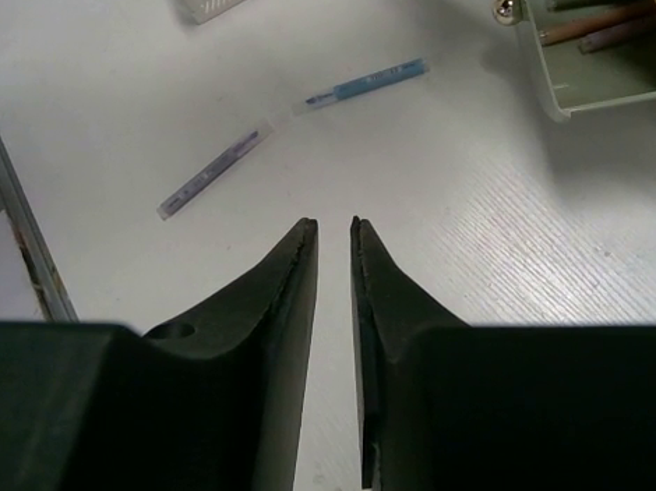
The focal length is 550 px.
Q: In which direction, right or left, would the drawer at [638, 71] travel across the frame if it were taken away from the middle?
(1) right
(2) left
A: (1) right
Q: A hand reaching in from which edge of the photo is less likely to knock the drawer at [638, 71], left or right?
(1) right
(2) left
A: (2) left
